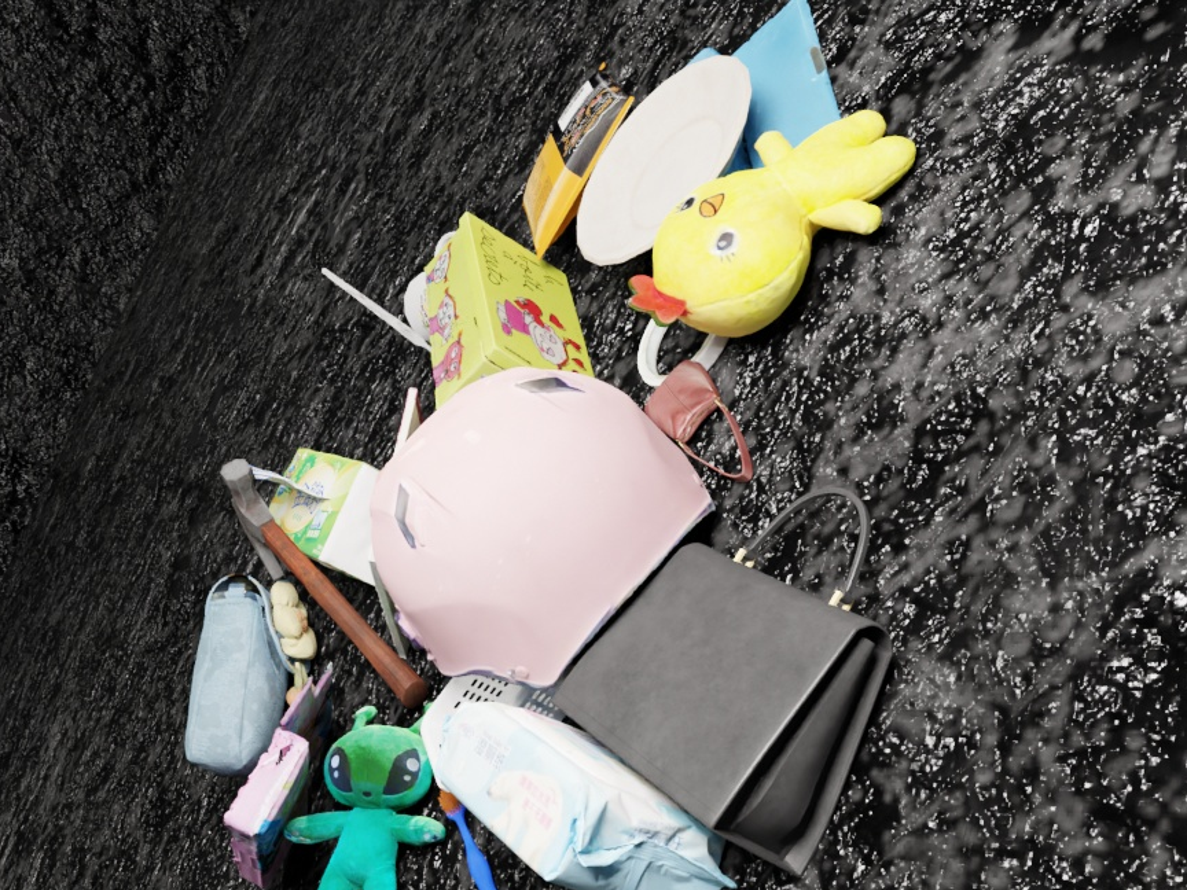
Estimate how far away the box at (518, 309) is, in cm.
107.7
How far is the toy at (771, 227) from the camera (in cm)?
86.3
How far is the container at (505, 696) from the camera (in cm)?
90.1
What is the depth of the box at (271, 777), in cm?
103.4
